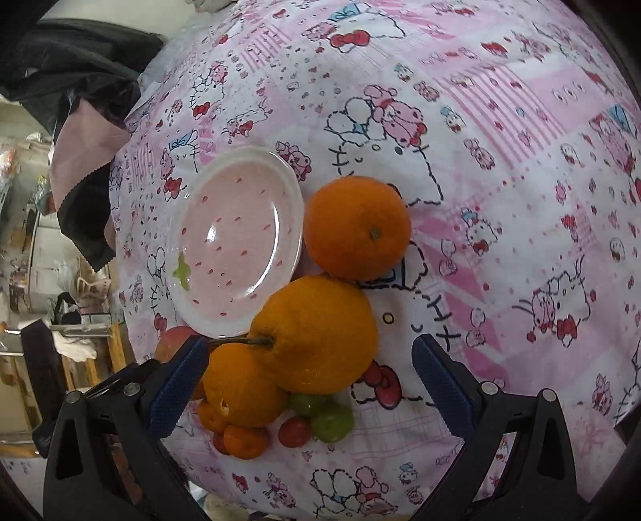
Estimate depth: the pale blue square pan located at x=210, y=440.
I can't find the pale blue square pan in this picture.

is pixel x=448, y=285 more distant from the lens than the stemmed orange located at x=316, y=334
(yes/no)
yes

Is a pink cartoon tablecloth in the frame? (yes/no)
yes

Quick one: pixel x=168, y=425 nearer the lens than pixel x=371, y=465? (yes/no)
yes

